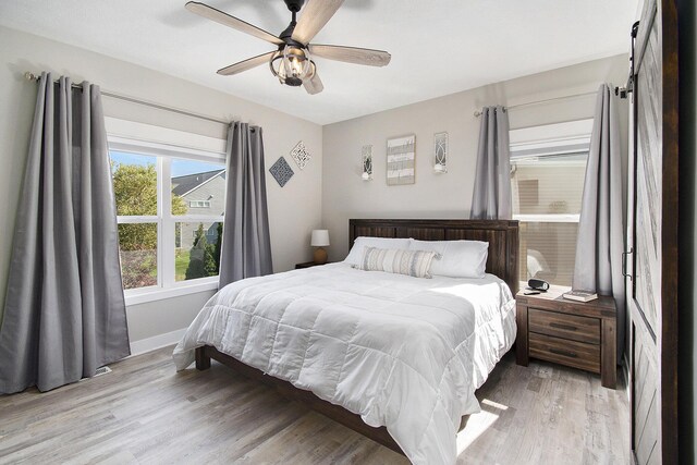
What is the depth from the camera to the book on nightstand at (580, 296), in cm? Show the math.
Edges: (563, 293), (596, 298)
Physical span across the view ≈ 27.2 cm
Span in the image = √((596 - 563)² + (298 - 293)²) = 33 px
Focal length ≈ 330 px
Depth = focal length × physical span / span in the image = 330 × 27.2 / 33 = 272.0 cm
